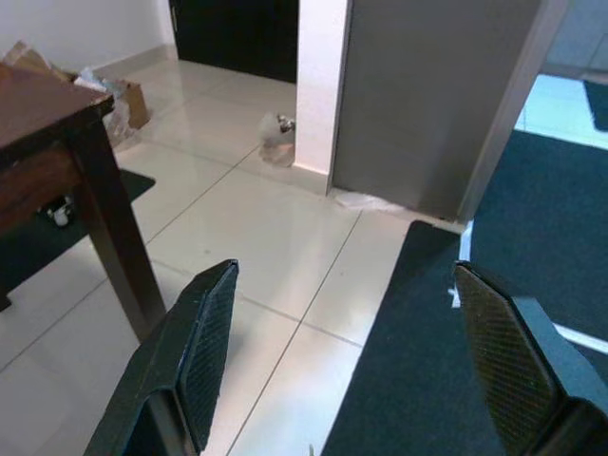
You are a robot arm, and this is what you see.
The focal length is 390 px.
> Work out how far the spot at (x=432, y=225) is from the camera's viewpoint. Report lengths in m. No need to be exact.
1.23 m
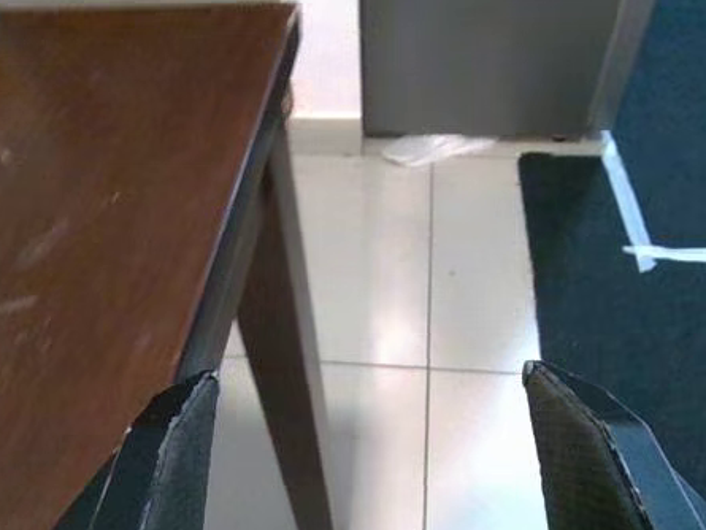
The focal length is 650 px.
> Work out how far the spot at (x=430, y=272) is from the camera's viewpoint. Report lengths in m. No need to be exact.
1.09 m
